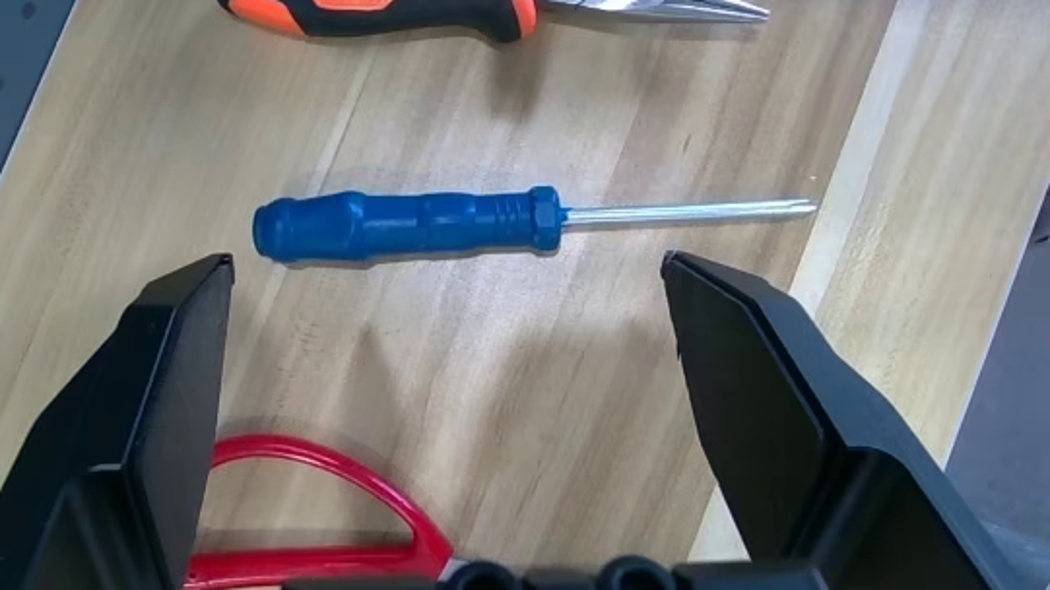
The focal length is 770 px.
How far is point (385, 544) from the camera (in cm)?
22.4
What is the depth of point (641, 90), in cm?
21.9
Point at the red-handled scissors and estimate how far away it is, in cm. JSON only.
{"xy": [294, 540], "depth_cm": 22.9}
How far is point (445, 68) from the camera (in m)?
0.23
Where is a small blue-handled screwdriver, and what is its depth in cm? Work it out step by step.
Location: (408, 222)
Edges: (252, 232), (815, 205)
Apparent size = √((815 − 252)² + (232 − 205)²) = 564 px
Physical size ≈ 15.9 cm
Distance = focal length × physical size / apparent size = 770 × 15.9 / 564 = 21.7 cm
